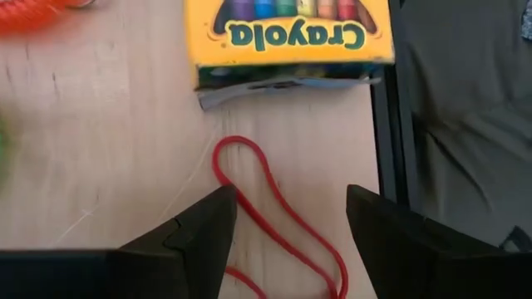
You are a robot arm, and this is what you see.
**The crayon box at (x=270, y=45) sideways from the fingers: how far? (in cm) Reply in plain English.**
Seen from the wrist camera, the crayon box at (x=270, y=45) is offset from the fingertips by 0.9 centimeters left.

**What distance is the crayon box at (x=270, y=45) from the camera at? (in cm) Reply in plain English.**
The crayon box at (x=270, y=45) appears at a camera distance of 8.4 centimeters.

